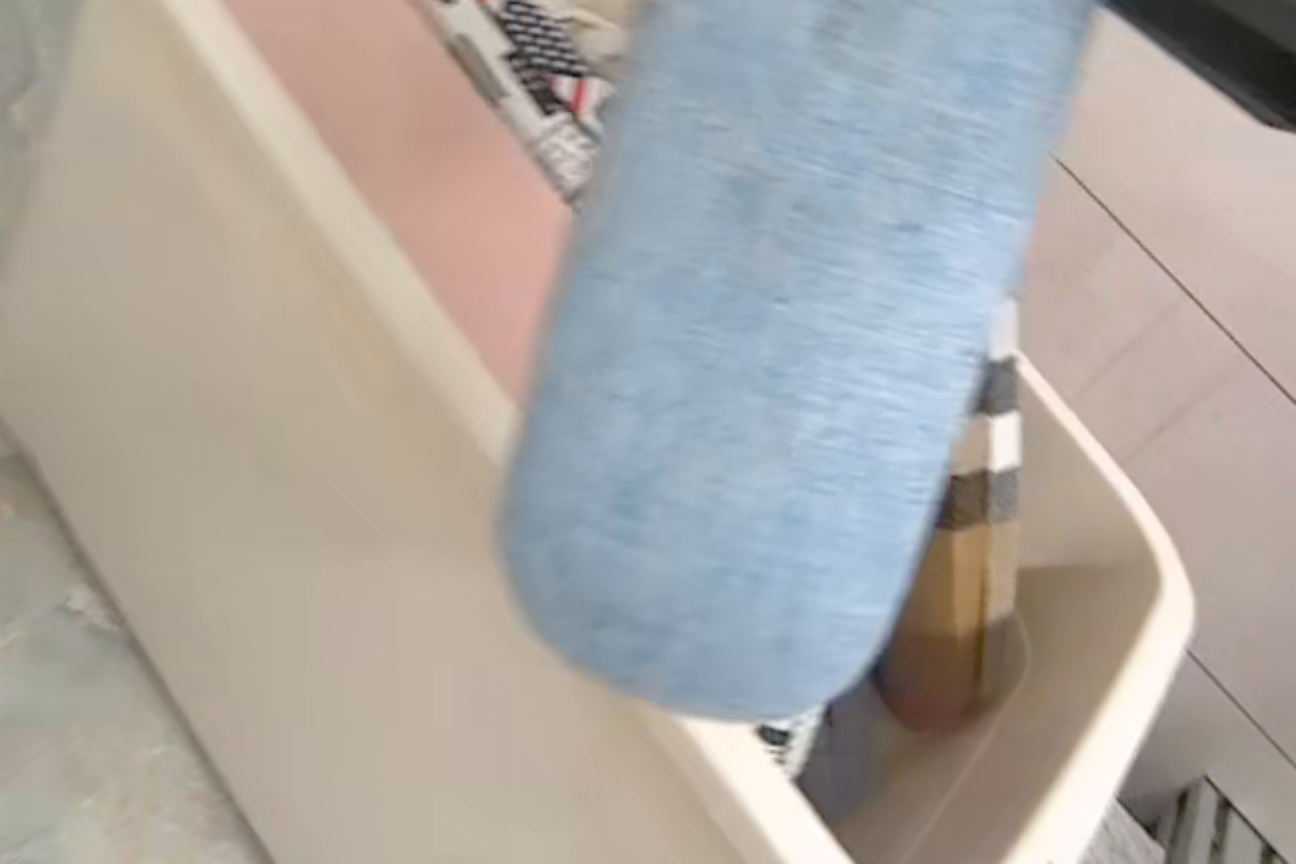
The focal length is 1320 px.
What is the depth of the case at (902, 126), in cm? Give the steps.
Actual size: about 5.6 cm
Endpoints: (630, 50), (1050, 167)
Size in pixels = sqrt((1050 - 630)^2 + (167 - 50)^2) = 436 px
Distance = focal length * actual size / size in pixels = 1320 * 5.6 / 436 = 17.0 cm
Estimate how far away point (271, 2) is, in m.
0.336
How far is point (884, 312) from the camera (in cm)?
16.7
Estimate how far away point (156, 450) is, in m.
0.343
